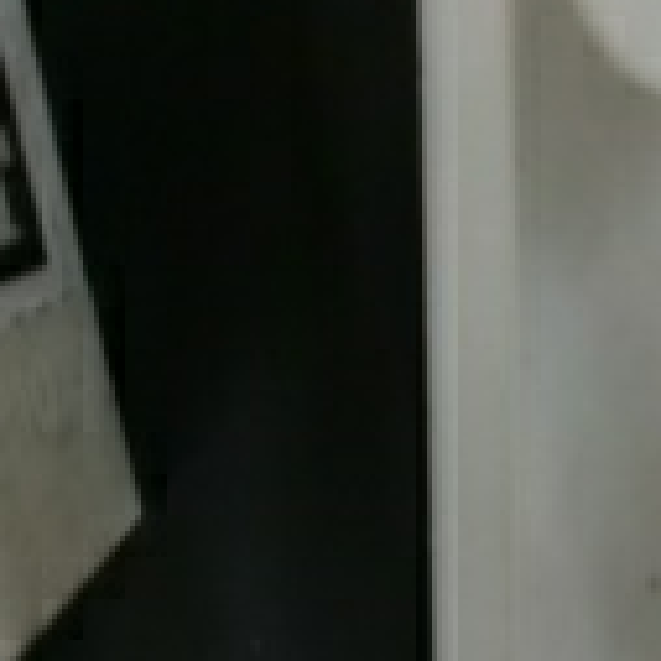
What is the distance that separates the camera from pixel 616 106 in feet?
0.302

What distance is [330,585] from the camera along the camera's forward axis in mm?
107

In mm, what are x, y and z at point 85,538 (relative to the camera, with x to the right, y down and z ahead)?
(-30, 14, 106)

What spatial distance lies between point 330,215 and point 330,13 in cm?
1.4

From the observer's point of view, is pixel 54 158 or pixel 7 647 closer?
pixel 7 647

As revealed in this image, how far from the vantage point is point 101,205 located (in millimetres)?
111

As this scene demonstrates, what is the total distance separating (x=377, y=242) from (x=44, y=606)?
0.045 m

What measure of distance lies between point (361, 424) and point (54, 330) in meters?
0.039

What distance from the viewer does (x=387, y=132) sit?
0.329ft

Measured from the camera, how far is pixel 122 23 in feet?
0.353

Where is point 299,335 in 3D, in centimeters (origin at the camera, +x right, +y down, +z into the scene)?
(-0.4, 0.0, 10.6)

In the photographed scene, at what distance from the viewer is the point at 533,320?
0.318ft

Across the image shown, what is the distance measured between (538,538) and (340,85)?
0.130ft

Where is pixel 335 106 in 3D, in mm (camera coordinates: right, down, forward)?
(1, -16, 102)

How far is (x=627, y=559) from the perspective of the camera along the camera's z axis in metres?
0.097

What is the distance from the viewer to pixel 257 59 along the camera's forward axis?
4.08 inches

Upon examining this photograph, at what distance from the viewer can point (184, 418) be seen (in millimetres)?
111
